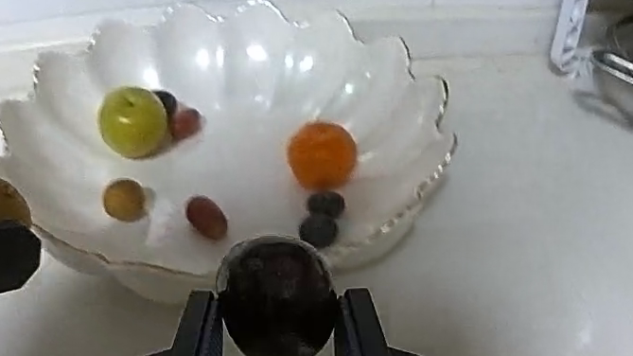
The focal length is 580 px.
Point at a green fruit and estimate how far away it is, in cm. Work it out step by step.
Position in the image: (134, 124)
Edges: (133, 86), (133, 158)
Size in pixels = 158 - 86 = 72 px
Physical size ~ 4.9 cm
Distance from the camera = focal length * physical size / size in pixels = 580 * 4.9 / 72 = 39.5 cm
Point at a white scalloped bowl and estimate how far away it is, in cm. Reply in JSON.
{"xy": [260, 73], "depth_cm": 45.7}
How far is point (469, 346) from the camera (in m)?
0.287
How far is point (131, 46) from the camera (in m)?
0.443
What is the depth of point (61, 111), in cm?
39.5
